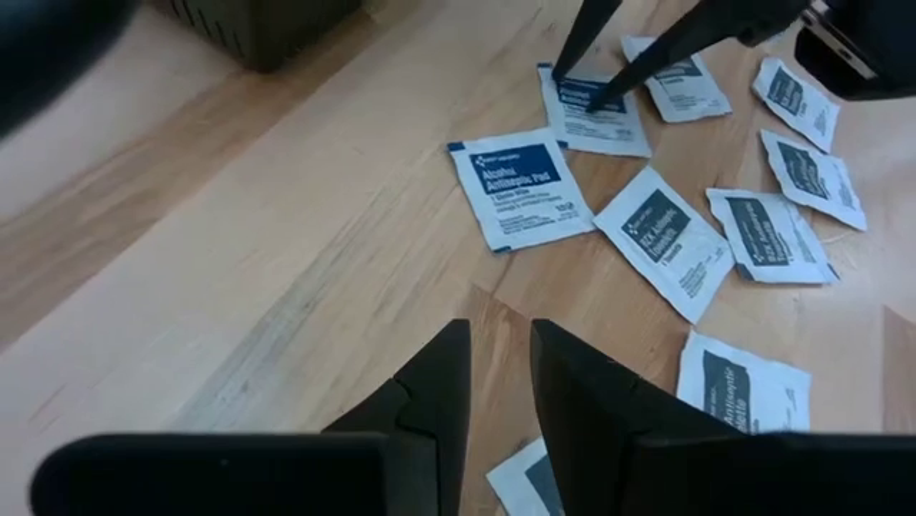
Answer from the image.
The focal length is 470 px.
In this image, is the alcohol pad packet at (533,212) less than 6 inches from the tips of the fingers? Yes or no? yes
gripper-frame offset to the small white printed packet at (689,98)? right by 4.3 inches / up by 2.1 inches / forward by 6.4 inches
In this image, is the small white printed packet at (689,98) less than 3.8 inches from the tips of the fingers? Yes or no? no
